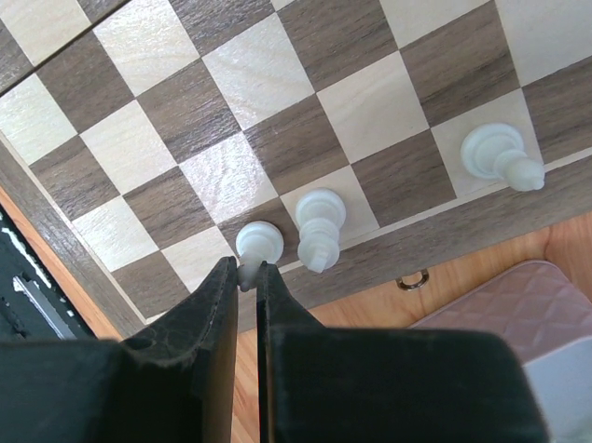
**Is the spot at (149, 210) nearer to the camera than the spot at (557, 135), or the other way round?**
The spot at (557, 135)

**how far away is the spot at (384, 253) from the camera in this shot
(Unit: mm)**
170 millimetres

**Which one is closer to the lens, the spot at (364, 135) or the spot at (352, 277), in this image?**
The spot at (364, 135)

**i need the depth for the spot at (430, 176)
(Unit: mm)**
154 millimetres

